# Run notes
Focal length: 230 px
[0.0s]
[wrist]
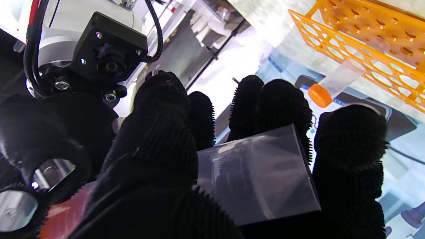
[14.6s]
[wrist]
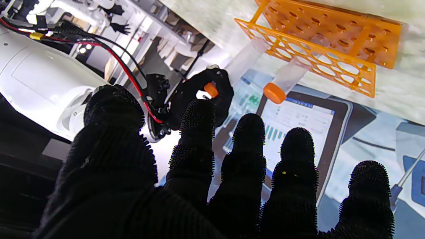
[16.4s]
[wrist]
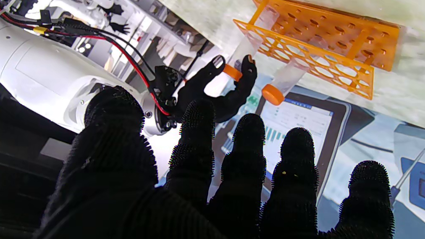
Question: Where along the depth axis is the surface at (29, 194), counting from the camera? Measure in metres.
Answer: 3.06 m from the camera.

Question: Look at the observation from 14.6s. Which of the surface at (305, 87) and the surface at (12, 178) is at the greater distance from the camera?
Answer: The surface at (12, 178), it's more distant.

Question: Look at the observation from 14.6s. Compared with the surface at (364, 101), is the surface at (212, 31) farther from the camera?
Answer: yes

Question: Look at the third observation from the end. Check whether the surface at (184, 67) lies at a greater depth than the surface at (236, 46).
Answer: yes

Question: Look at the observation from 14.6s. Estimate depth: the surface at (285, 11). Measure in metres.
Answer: Depth: 0.33 m.

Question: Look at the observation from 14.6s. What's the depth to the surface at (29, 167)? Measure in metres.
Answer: I'd estimate 3.19 m.

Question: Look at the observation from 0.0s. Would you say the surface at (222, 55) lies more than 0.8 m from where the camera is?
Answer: yes

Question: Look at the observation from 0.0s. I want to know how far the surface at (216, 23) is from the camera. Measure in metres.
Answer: 1.80 m, roughly.

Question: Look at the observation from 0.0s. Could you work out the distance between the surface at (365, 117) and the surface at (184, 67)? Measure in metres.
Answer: Roughly 1.74 m.

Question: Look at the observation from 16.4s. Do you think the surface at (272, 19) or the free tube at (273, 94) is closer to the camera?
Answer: It looks like the free tube at (273, 94) is nearer.

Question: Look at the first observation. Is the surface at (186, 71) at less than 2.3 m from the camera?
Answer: yes

